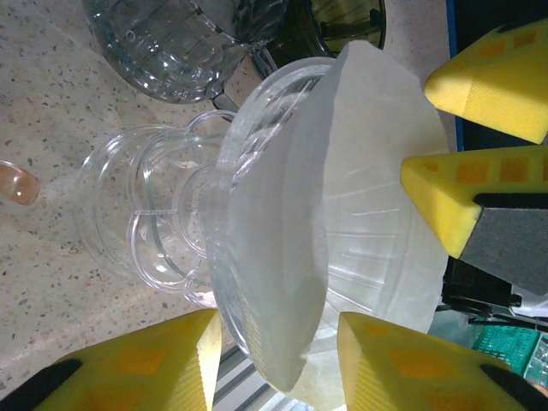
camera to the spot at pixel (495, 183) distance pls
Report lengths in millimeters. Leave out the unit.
106

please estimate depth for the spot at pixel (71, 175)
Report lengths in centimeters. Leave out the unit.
20.8

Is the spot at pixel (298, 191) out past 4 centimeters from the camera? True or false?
true

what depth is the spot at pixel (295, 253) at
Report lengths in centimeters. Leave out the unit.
7.5

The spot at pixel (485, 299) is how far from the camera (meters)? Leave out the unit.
0.368

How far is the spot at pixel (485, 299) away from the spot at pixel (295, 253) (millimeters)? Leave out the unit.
385

